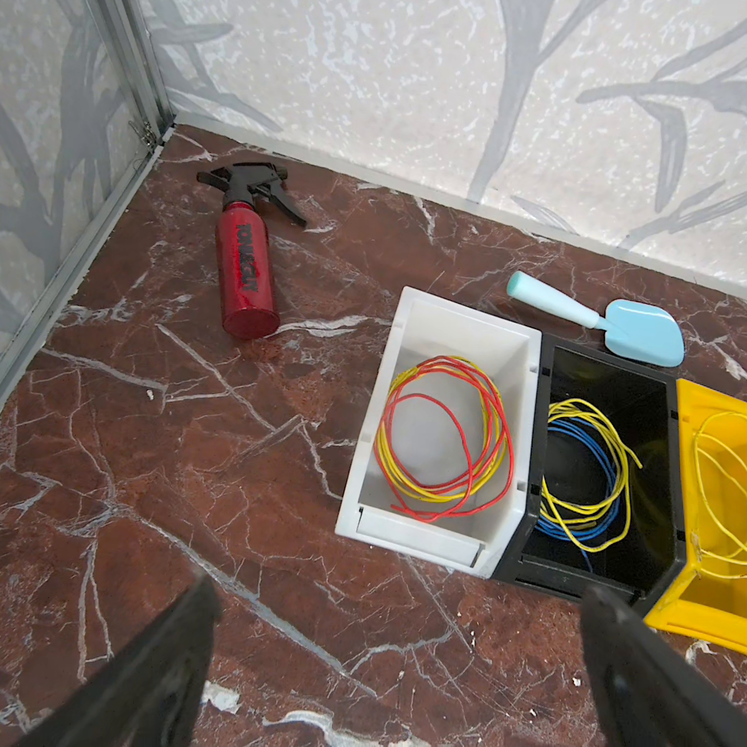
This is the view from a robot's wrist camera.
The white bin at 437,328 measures 12 centimetres across.
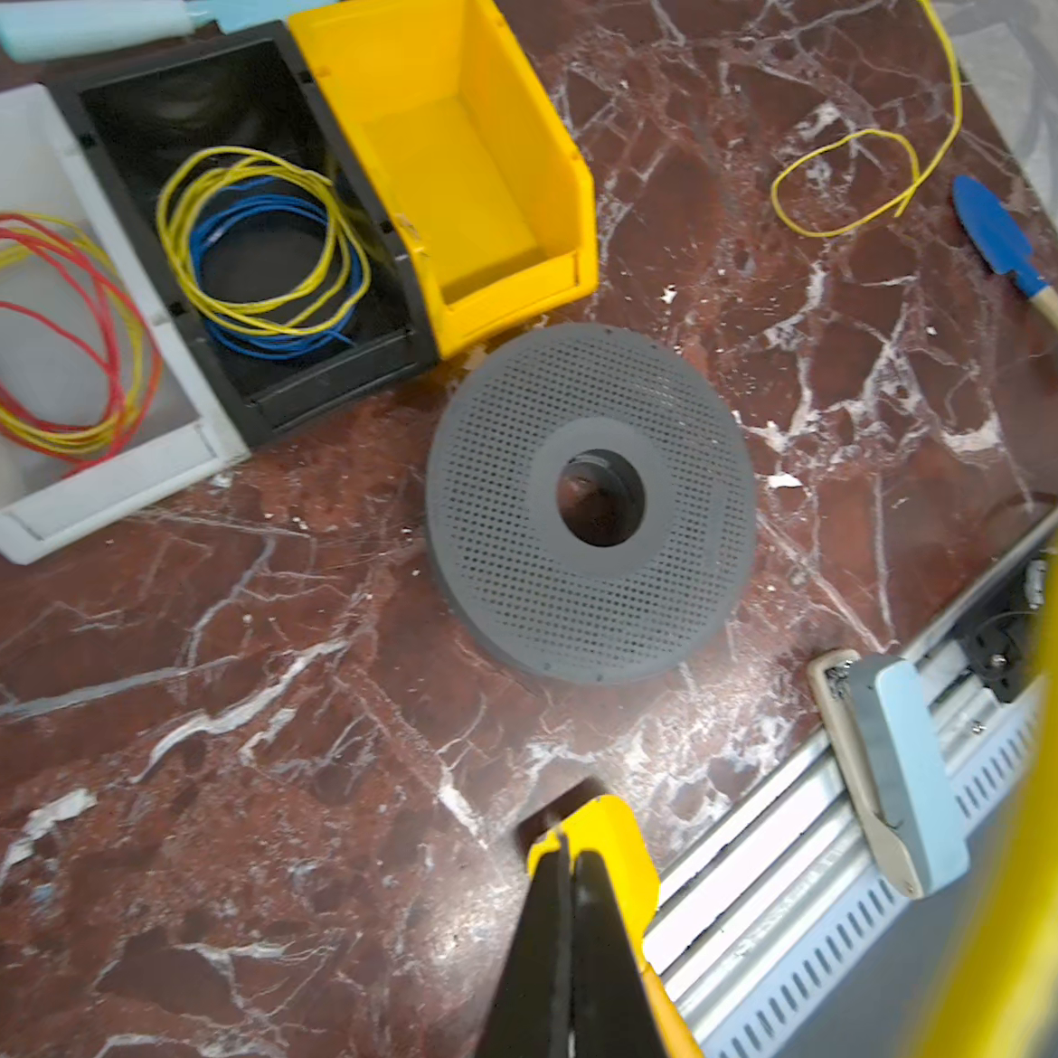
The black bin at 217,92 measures 12 centimetres across.
